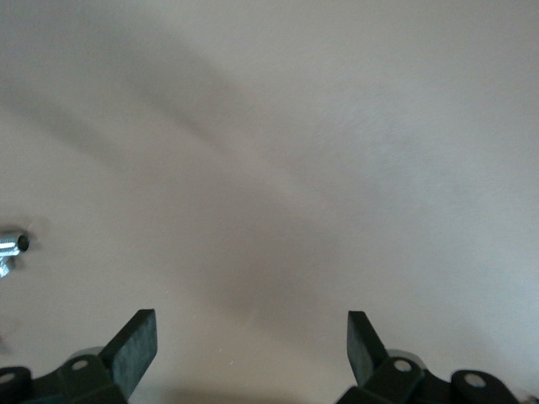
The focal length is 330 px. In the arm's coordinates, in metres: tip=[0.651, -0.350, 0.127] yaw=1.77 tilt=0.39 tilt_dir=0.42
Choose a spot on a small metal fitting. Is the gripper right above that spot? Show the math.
Small metal fitting: at (13, 241)
Spot straight below the gripper: (245, 209)
Gap right in the image ~ -0.187 m
Gap up in the image ~ -0.010 m
Image right, in the arm's axes = (cos(yaw), sin(yaw)) = (cos(1.77), sin(1.77)) = (-0.198, 0.980)
Image up, in the arm's axes = (-sin(yaw), cos(yaw)) = (-0.980, -0.198)
Move = gap right * image right + gap up * image up = -0.187 * (-0.198, 0.980) + (-0.010) * (-0.980, -0.198) = (0.047, -0.181) m
Goal = tip + move = (0.651, -0.350) + (0.047, -0.181) = (0.698, -0.531) m
Length of the move = sqrt(0.047**2 + (-0.181)**2) = 0.187 m
Lined up (within 0.02 m)? 0.187 >= 0.02, so no
